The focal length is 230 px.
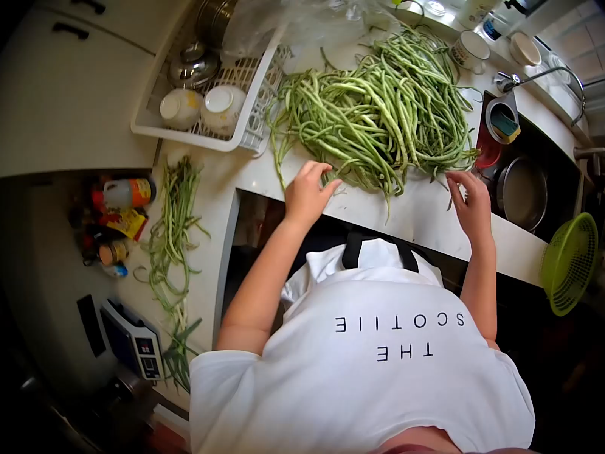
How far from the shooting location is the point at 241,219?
103.0 centimetres

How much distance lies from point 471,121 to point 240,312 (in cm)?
67.7

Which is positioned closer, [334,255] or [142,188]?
[334,255]

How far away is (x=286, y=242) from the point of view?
1.305 ft

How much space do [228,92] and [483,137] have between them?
2.713ft

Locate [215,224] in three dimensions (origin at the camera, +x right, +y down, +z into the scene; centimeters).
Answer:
(-23.5, -0.6, 59.8)

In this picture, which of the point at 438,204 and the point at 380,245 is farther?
the point at 438,204

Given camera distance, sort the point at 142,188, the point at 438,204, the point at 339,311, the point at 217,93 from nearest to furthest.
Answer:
1. the point at 339,311
2. the point at 217,93
3. the point at 438,204
4. the point at 142,188

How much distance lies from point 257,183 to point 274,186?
4.5cm

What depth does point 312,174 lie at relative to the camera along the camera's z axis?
1.337ft

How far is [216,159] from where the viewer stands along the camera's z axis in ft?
1.838

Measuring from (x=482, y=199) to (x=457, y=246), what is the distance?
0.786 ft

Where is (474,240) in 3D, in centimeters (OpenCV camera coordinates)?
(29.4, 2.4, 31.7)

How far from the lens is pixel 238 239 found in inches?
41.47

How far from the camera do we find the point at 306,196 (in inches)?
15.84

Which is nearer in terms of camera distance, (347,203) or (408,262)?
(408,262)

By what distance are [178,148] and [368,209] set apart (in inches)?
21.60

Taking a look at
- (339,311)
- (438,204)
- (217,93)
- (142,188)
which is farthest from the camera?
(142,188)

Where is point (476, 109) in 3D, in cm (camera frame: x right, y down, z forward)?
(44.5, -30.2, 41.4)

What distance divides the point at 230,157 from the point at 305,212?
0.933 ft

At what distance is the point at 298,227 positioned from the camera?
402 millimetres

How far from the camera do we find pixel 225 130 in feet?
1.506

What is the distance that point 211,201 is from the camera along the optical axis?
0.585m
